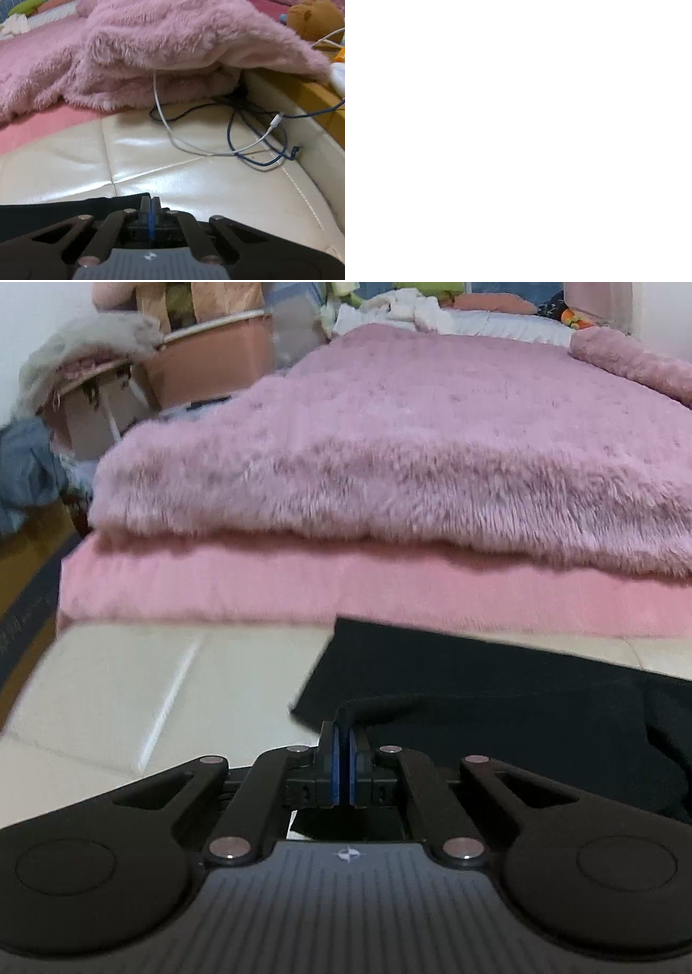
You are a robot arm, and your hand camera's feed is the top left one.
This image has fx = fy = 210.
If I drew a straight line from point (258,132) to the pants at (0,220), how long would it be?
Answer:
14.8in
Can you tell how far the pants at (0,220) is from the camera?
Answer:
7.0in
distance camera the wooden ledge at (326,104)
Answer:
7.8in
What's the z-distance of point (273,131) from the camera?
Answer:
11.5in
